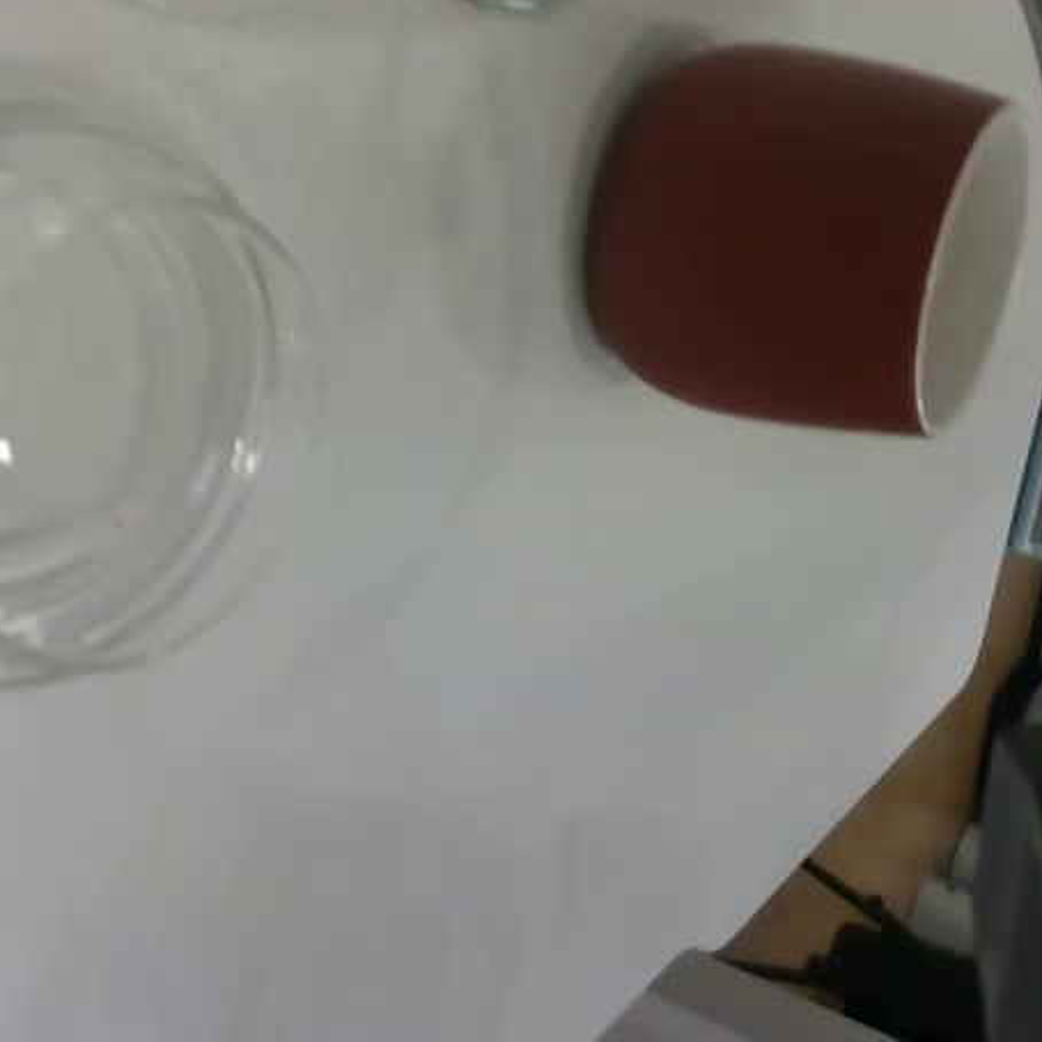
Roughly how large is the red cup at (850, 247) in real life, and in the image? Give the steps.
Physical span ≈ 10.9 cm
Opposite edges: (596, 197), (1010, 279)
Span in the image = sqrt((1010 - 596)^2 + (279 - 197)^2) = 422 px
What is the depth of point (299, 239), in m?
0.260
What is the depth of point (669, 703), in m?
0.477
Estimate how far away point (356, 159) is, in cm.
26.8
